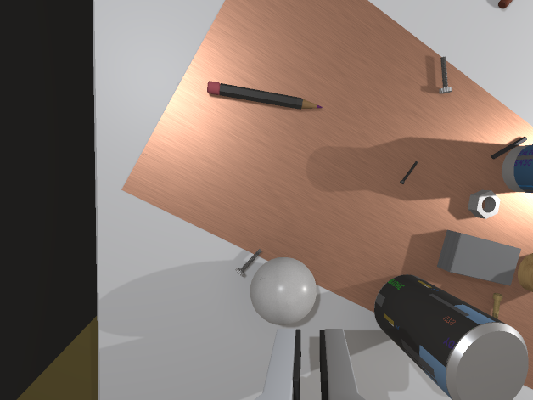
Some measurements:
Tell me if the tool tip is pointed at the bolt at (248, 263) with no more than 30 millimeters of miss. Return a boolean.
False
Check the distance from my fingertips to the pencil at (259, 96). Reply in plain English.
The distance from the fingertips to the pencil at (259, 96) is 204 millimeters.
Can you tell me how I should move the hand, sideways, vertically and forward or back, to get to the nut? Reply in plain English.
My fingers reach the nut once I move 189 millimeters right, 21 millimeters up and 196 millimeters forward.
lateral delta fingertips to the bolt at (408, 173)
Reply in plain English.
Measured left/right from the fingertips, the bolt at (408, 173) sits 97 millimeters right.
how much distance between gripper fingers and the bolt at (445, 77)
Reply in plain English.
Distance from the claw tips to the bolt at (445, 77) is estimated at 281 millimeters.
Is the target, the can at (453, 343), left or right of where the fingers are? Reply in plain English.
From the hand's current position, the can at (453, 343) is to the right.
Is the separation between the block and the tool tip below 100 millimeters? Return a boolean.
False
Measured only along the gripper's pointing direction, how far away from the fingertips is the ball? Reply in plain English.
The forward distance from the fingertips along the gripper's pointing direction to the ball is 86 millimeters.
